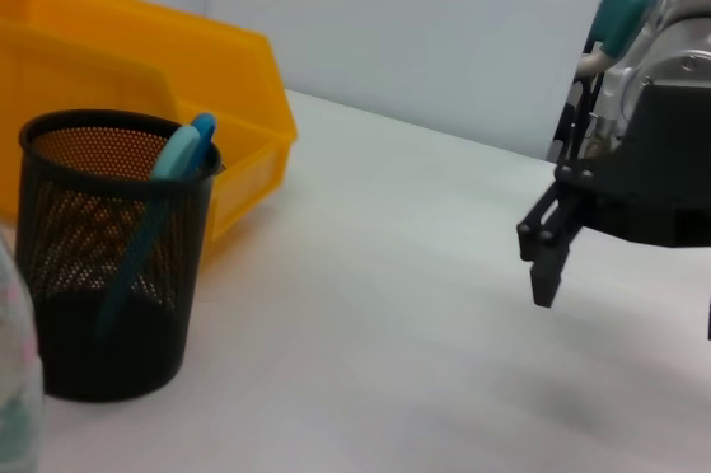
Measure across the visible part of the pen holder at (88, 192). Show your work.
True size ≈ 13.0 cm
Edges: (109, 401), (122, 112)
Apparent size = sqrt((122 - 109)^2 + (401 - 112)^2) = 289 px
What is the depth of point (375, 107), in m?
0.850
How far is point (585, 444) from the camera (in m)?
0.373
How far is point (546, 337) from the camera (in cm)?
46.0
